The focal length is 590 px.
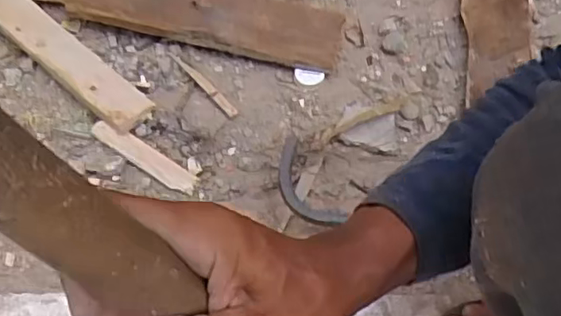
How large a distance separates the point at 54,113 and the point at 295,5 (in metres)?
0.355

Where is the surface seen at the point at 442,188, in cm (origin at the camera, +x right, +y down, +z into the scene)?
(8.4, 1.6, 30.8)

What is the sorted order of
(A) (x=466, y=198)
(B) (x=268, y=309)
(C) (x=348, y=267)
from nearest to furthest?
(B) (x=268, y=309) < (C) (x=348, y=267) < (A) (x=466, y=198)

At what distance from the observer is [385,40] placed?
815 millimetres

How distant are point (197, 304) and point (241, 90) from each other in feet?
1.858

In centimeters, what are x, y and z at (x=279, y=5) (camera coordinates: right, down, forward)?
(-0.2, -21.2, 82.4)

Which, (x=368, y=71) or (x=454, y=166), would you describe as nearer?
(x=454, y=166)

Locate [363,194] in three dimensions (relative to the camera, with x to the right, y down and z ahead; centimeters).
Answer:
(9.4, 4.1, 67.0)

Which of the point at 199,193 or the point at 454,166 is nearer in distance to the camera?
the point at 454,166

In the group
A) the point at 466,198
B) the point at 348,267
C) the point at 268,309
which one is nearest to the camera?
the point at 268,309

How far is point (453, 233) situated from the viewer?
11.93 inches

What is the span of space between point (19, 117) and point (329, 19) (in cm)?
42.8

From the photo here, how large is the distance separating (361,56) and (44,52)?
1.382ft

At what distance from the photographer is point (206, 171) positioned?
0.708 meters

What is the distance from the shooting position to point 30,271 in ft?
1.976

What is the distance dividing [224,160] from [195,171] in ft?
0.135

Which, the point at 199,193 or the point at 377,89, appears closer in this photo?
the point at 199,193

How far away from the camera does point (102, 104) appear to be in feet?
2.429

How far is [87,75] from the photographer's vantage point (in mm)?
759

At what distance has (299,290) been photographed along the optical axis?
245 millimetres

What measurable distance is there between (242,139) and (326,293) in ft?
1.639

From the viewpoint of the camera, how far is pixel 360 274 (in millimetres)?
276

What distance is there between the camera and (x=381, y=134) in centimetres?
72.0
